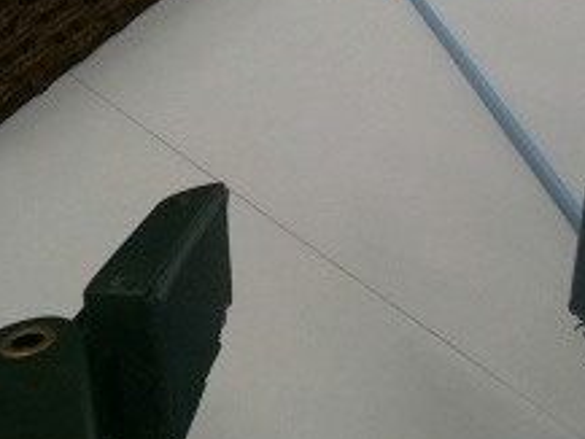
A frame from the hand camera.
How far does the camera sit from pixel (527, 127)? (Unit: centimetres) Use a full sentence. From the viewpoint of this photo, pixel (527, 127) is 19.9cm away.
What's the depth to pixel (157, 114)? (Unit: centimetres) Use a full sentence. From the viewpoint of this photo, pixel (157, 114) is 27.2cm away.
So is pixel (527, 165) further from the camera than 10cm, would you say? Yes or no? Yes
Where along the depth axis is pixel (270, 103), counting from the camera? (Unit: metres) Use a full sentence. The camera sees pixel (270, 103) at a depth of 0.251m.
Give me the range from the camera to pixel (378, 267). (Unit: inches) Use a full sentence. Pixel (378, 267) is at a depth of 7.4in.
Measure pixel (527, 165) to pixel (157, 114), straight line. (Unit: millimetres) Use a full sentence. The Euclidean distance from pixel (527, 165) to pixel (157, 114) measures 165mm.
